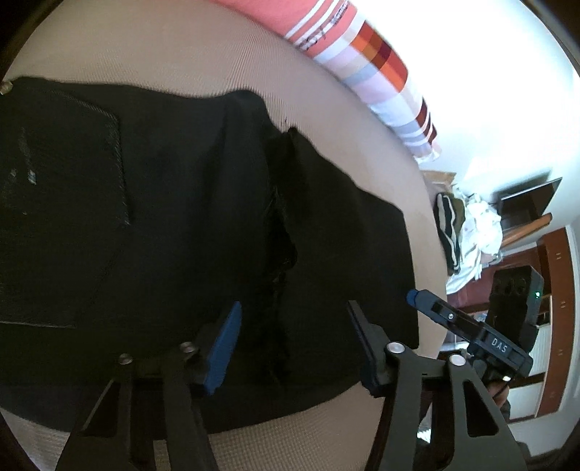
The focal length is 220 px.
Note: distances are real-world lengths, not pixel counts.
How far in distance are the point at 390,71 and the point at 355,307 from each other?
0.487 m

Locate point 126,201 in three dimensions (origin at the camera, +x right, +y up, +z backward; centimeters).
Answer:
(-8.8, 2.3, -9.5)

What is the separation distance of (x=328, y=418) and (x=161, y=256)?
7.56 inches

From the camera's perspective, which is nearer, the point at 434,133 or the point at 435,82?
the point at 435,82

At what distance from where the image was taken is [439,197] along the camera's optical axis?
0.778 meters

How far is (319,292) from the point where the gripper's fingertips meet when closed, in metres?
0.048

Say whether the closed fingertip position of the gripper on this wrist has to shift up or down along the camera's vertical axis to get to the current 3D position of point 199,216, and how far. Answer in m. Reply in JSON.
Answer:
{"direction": "up", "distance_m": 0.052}

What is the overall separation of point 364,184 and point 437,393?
0.290m

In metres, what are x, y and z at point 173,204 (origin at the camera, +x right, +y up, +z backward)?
(-0.067, 0.024, -0.114)

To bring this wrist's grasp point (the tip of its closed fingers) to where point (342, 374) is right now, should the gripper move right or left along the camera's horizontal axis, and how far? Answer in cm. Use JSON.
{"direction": "right", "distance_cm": 4.5}

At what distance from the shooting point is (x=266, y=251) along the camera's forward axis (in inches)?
6.02

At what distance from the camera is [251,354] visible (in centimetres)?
12.8

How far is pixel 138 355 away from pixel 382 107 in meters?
0.602

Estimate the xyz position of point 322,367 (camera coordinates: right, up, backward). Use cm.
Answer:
(2.5, -9.6, -15.7)

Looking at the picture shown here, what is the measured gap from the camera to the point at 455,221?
796 mm

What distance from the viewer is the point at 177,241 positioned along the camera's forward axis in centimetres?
11.3

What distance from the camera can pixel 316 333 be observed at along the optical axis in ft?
0.526

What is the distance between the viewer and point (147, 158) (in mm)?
105

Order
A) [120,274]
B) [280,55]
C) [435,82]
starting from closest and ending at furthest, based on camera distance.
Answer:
[120,274] → [280,55] → [435,82]

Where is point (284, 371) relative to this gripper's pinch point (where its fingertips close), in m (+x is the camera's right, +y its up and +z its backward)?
(-0.004, -0.053, -0.008)

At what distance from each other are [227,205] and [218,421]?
0.138 meters

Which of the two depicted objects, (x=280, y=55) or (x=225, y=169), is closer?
(x=225, y=169)

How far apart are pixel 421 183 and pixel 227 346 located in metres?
0.739

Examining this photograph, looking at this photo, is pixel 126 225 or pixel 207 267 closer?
pixel 126 225

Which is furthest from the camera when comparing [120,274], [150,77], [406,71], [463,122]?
[463,122]

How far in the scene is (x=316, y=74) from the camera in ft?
1.046

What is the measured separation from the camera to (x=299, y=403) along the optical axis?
0.460ft
